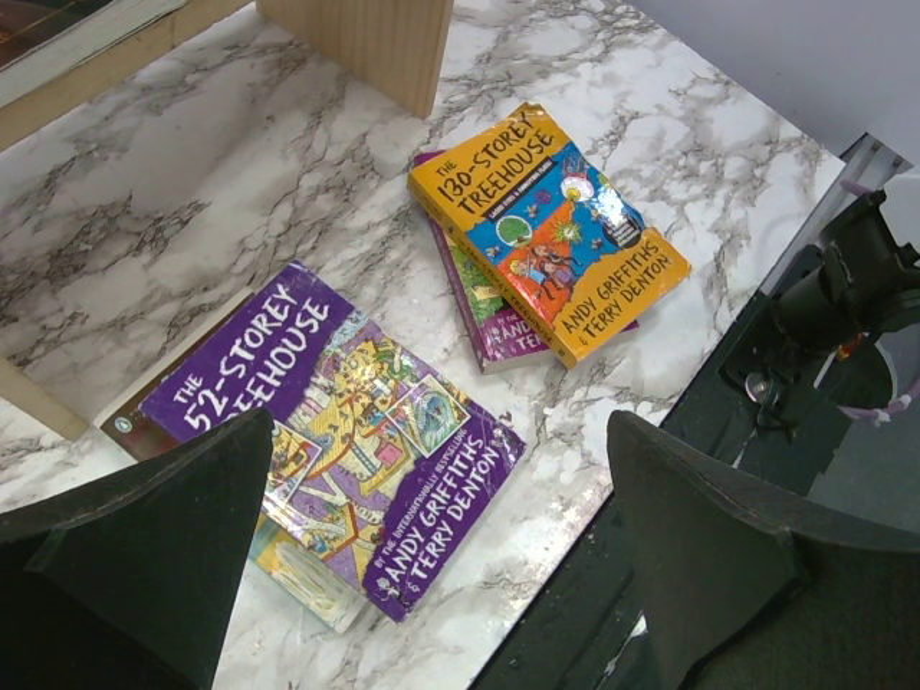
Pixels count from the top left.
If y increases upward from the bottom of the image, is the y of the purple book at (388, 460) minus the y of the orange-yellow book at (515, 194) negative or positive?
a) positive b) negative
b

Relative to the wooden shelf leg at (388, 42), is a leftward gripper move in the camera view a move away from or toward it?
a) toward b) away from
a

